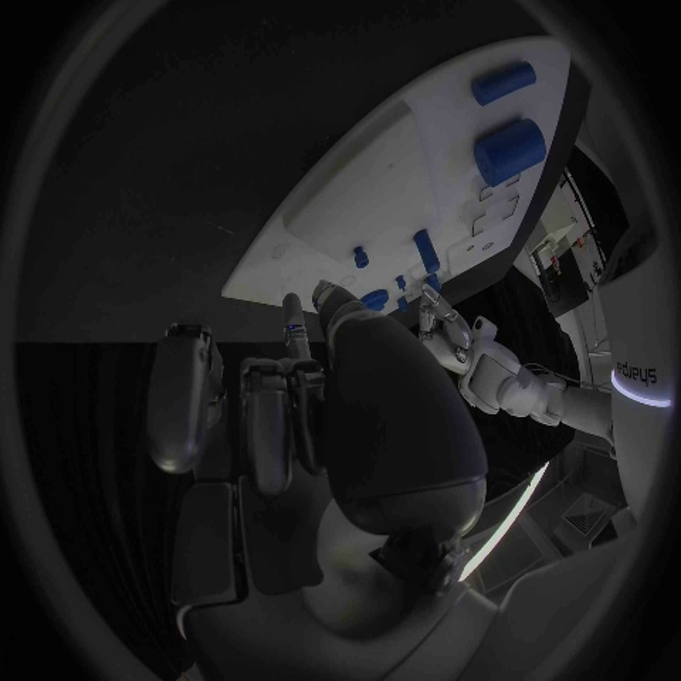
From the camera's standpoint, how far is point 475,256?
0.941ft

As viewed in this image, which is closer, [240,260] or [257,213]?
[257,213]

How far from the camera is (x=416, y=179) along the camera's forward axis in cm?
11.7

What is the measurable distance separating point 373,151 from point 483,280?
0.59m

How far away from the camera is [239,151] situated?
0.09 metres

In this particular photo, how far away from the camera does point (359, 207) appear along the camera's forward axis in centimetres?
13.2

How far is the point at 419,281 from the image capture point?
12.68 inches

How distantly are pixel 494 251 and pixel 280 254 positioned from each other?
1.337 feet

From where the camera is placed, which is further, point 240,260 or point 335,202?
point 240,260

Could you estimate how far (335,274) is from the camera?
23.5 centimetres

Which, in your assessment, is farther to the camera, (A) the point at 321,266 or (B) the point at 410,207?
(A) the point at 321,266

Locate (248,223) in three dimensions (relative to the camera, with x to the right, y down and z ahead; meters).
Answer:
(-0.072, -0.078, 0.136)

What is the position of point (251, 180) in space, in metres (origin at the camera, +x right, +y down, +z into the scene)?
(-0.059, -0.089, 0.106)

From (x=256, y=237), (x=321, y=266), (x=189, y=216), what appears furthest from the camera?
(x=321, y=266)

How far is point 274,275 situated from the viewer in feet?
0.64

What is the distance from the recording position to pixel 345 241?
0.540ft

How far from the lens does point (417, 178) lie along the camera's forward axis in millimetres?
116

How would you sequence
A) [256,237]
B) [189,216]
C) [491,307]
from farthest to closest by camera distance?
[491,307] → [256,237] → [189,216]

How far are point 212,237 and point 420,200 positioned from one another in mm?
181

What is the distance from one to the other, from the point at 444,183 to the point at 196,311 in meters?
0.30

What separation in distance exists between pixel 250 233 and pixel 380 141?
0.12 m

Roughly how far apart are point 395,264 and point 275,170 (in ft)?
0.65

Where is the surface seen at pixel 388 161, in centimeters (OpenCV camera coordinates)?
(3.4, -9.5, 10.0)
